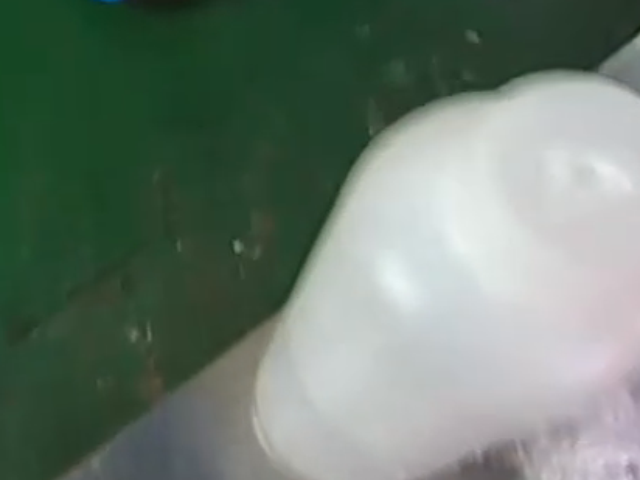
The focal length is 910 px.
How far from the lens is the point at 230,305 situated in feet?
1.60

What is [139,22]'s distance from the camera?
55.0cm

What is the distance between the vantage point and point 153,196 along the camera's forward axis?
510mm

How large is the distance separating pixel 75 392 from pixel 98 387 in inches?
0.49

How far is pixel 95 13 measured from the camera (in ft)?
1.78

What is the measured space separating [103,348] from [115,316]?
0.02 metres

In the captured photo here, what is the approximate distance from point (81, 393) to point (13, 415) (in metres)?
0.04

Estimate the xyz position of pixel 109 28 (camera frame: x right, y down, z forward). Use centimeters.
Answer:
(-12.9, -12.8, 54.4)

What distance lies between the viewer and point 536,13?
1.928 ft

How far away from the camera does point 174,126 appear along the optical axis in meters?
0.53

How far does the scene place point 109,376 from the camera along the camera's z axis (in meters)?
0.46

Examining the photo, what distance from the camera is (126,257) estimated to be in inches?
19.35

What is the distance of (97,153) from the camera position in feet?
1.69

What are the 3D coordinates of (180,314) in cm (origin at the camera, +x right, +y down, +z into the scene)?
(-7.6, 4.0, 48.4)

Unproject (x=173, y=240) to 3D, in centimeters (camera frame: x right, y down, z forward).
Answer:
(-8.3, 0.0, 50.1)

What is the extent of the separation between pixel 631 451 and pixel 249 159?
243 millimetres

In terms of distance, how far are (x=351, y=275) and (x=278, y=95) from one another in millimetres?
291
